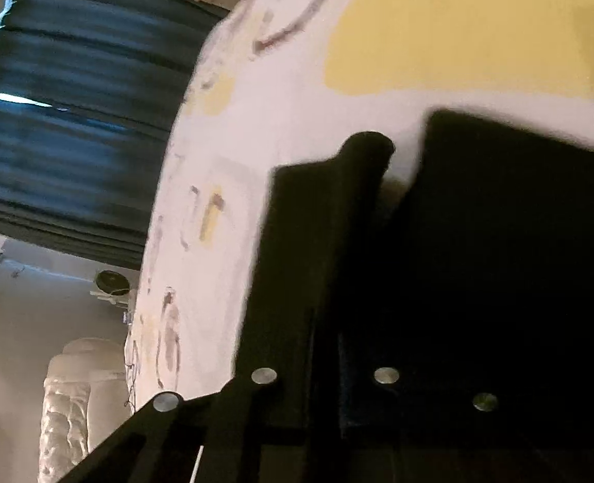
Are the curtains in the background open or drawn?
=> mostly drawn
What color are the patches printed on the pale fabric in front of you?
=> mainly yellow
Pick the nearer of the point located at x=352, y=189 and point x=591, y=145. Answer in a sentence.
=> When the point located at x=352, y=189 and point x=591, y=145 are compared by distance to the camera, the closer is point x=591, y=145.
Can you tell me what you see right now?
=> I see a sideways view of a room, with black shapes and round metal fasteners in front of a white fabric surface with yellow patches, and dark curtains and a pale tufted piece of furniture behind.
